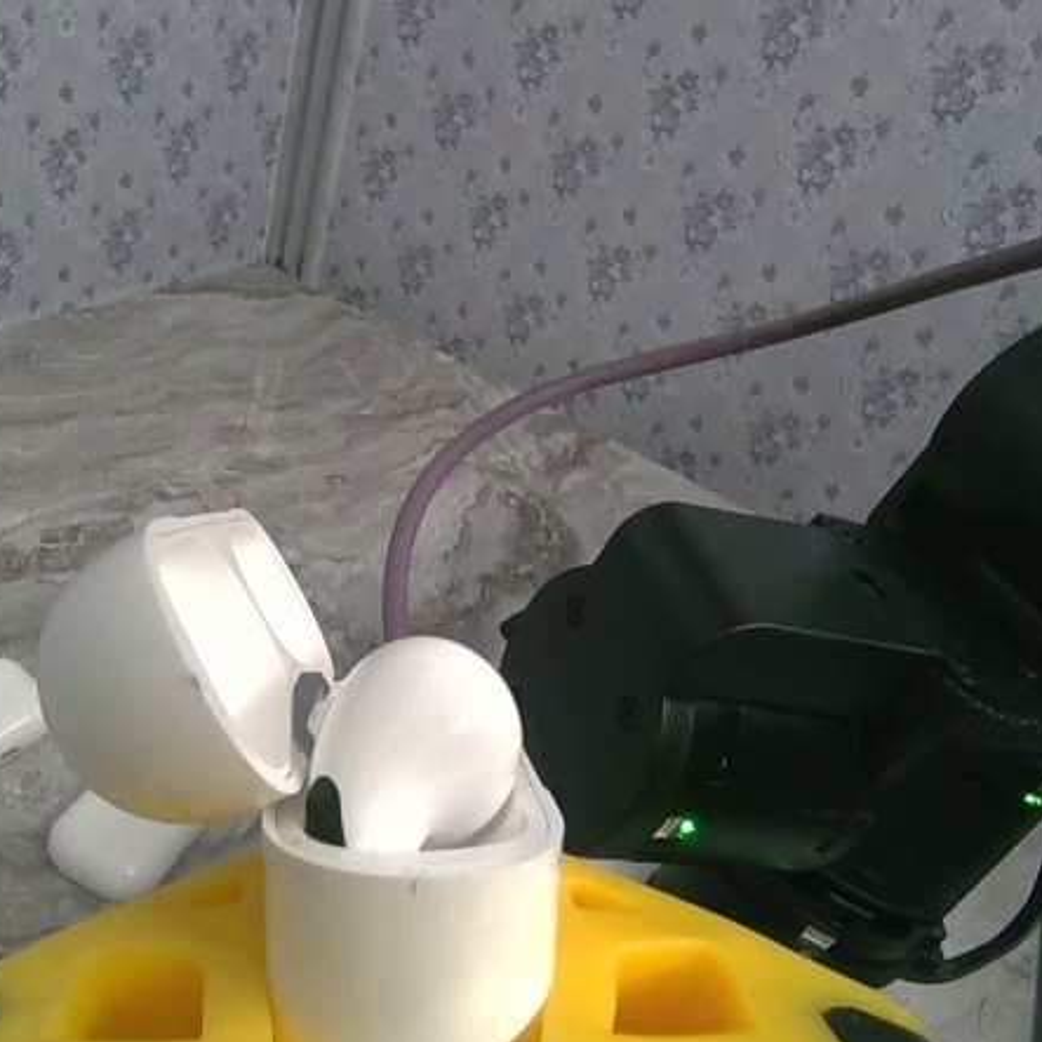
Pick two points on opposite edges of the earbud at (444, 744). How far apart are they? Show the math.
Real span ≈ 1.5 cm
Edge pixels: (314, 744), (521, 744)
Span in the image = 521 - 314 = 207 px
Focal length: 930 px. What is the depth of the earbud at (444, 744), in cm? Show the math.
Distance = focal length · real span / span in the image = 930 · 1.5 / 207 = 6.7 cm
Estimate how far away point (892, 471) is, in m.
0.683
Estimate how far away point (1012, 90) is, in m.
0.561
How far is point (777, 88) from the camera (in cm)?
63.0
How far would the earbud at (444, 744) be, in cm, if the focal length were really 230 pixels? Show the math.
Distance = focal length · real span / span in the image = 230 · 1.5 / 207 = 1.7 cm
